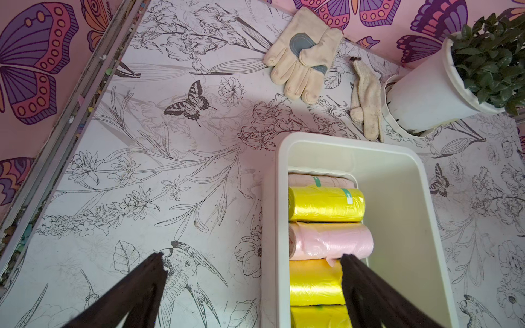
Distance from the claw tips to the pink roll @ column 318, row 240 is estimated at 17.4 cm.
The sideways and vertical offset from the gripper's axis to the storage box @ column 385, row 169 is 20.2 cm to the right and 5.0 cm down.
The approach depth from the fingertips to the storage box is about 18.4 cm.
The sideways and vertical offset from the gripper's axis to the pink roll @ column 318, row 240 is 8.4 cm to the right and 10.8 cm down.
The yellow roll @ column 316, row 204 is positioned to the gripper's right.
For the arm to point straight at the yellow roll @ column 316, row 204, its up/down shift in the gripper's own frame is 8.3 cm down.
